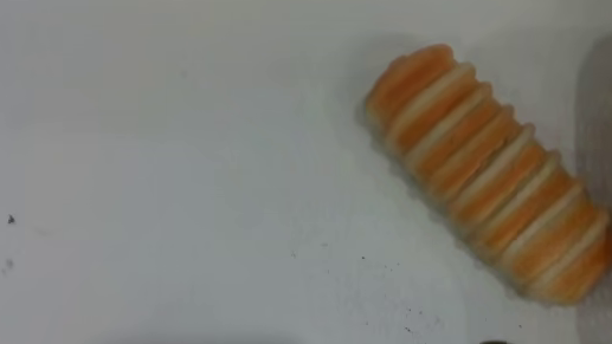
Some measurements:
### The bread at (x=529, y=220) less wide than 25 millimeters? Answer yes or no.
no

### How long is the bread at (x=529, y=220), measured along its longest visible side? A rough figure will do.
I'd say 13 centimeters.

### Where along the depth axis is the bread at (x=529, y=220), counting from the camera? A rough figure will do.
It's roughly 31 centimeters from the lens.

